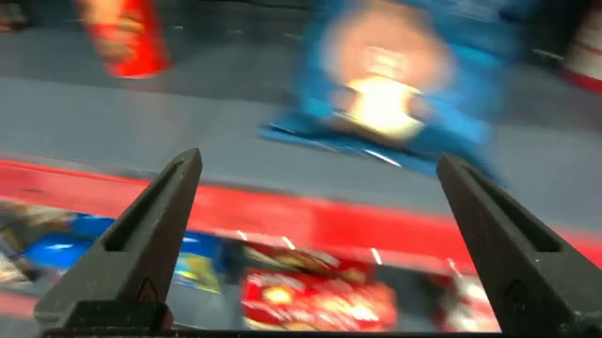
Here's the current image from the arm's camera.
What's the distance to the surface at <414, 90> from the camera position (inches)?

Estimated at 10 inches.

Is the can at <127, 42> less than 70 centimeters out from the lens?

yes

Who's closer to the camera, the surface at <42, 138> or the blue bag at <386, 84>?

The blue bag at <386, 84> is nearer.

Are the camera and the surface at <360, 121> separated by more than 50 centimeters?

no

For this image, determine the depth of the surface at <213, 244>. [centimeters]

Depth: 54 centimeters.

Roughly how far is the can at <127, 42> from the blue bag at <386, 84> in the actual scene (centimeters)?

They're about 33 centimeters apart.

